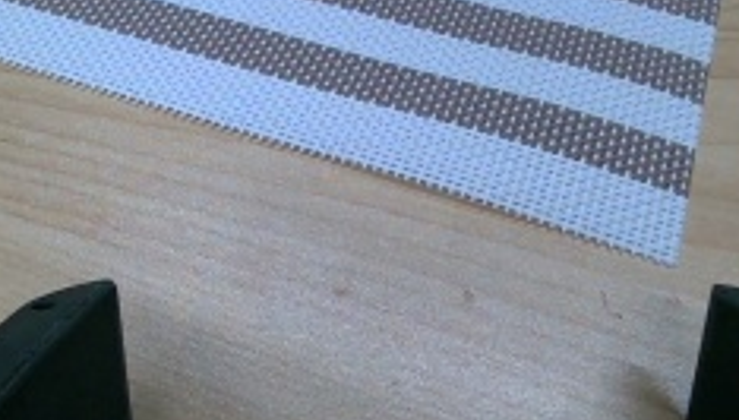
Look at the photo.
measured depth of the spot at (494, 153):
13cm
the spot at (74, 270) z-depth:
11cm
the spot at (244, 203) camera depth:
12cm
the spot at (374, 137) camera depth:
13cm
